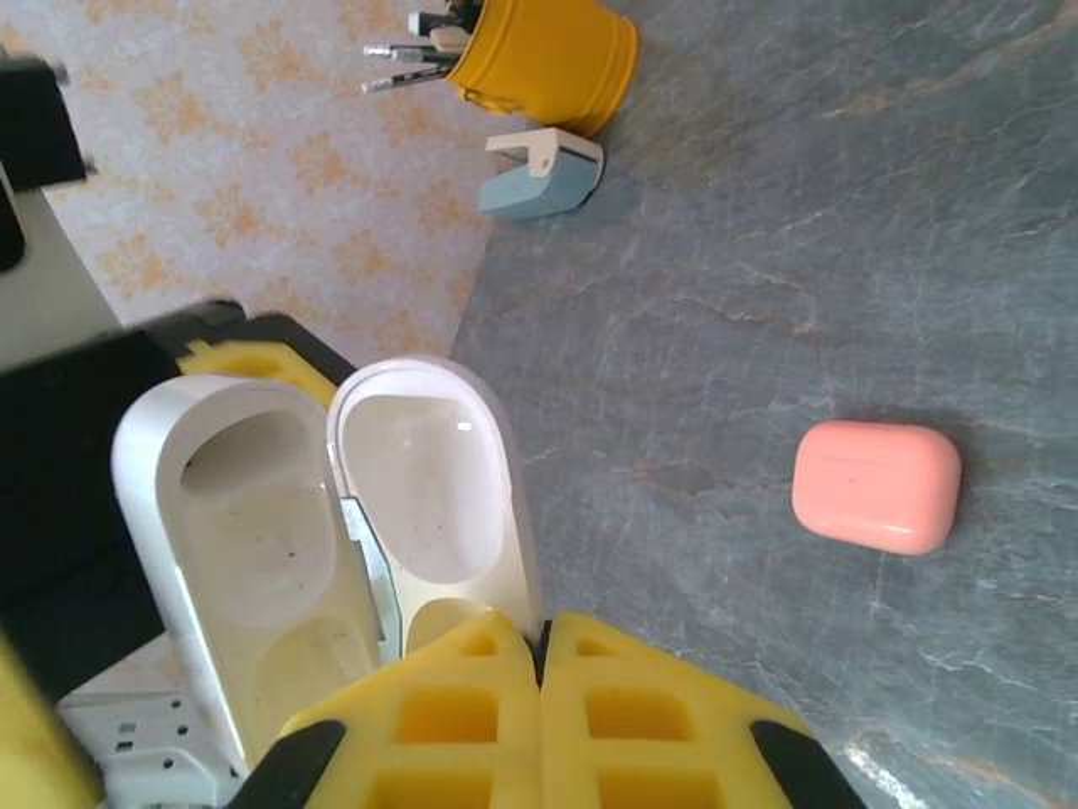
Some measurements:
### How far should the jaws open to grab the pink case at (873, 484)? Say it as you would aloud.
Six centimetres

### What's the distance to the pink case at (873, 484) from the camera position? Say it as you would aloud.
Twenty-three centimetres

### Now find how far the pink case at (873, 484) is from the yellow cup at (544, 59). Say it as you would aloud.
Thirty-five centimetres

